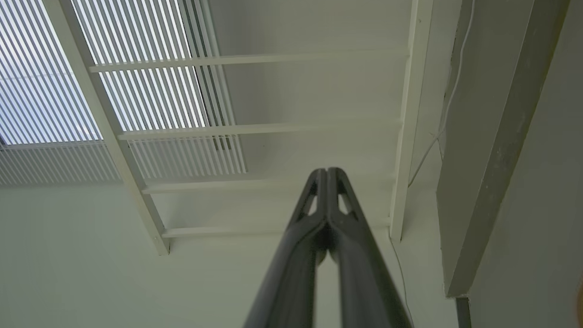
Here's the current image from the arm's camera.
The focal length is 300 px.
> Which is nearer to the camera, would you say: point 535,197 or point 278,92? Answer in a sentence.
Out of point 535,197 and point 278,92, closest to the camera is point 535,197.
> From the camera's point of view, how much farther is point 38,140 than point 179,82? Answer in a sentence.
Depth-wise, point 38,140 exceeds point 179,82 by 13.9in.
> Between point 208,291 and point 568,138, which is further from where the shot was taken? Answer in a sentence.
Measured from the camera, the farther of point 568,138 and point 208,291 is point 208,291.
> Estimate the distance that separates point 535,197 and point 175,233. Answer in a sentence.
Point 175,233 lies at a distance from point 535,197 of about 45.3in.
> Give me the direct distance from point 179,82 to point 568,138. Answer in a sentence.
The straight-line distance between point 179,82 and point 568,138 is 38.6in.
